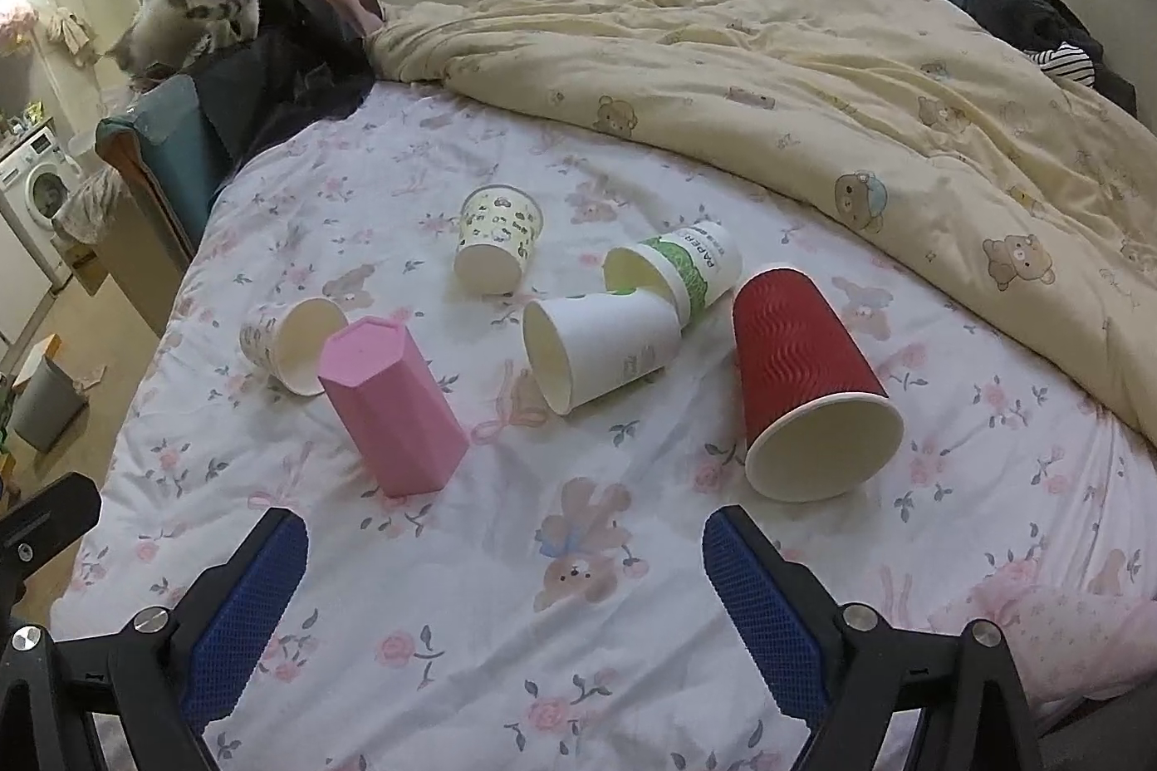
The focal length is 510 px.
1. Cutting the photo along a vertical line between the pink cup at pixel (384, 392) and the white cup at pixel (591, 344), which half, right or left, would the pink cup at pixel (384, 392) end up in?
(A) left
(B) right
(A) left
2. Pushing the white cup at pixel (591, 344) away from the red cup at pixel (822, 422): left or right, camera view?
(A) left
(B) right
(A) left
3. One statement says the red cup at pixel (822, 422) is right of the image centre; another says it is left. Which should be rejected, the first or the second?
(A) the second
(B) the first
(A) the second
